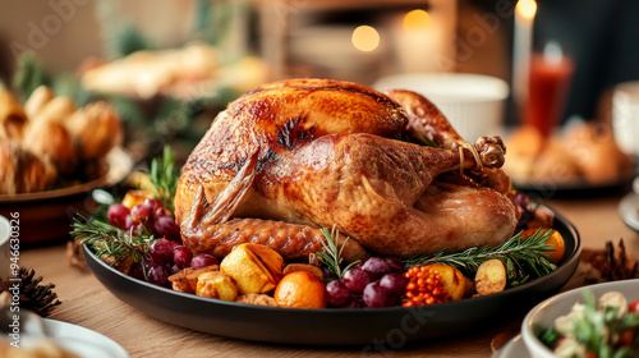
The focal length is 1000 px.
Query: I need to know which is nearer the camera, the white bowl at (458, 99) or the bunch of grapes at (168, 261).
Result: Should be the bunch of grapes.
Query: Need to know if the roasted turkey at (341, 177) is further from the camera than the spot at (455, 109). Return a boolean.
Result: False
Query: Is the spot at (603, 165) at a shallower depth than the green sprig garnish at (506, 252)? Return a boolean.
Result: False
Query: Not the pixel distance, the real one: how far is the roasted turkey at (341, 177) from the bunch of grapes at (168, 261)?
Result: roughly 17.9 cm
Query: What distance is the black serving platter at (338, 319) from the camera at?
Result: Maybe 81.8 cm.
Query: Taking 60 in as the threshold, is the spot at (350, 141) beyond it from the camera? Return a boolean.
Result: False
